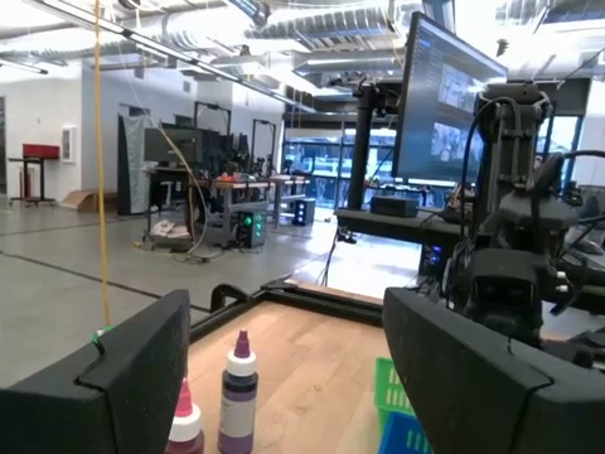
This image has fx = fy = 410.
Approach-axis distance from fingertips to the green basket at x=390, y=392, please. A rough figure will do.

23 cm

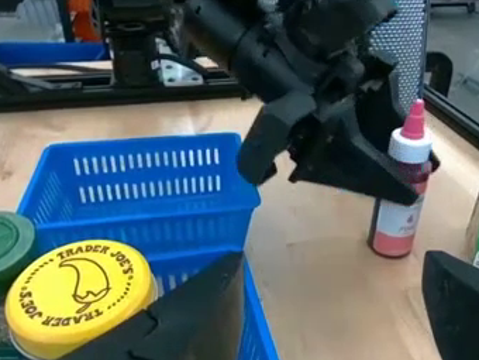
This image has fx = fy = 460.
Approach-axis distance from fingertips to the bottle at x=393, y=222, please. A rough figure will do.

21 cm

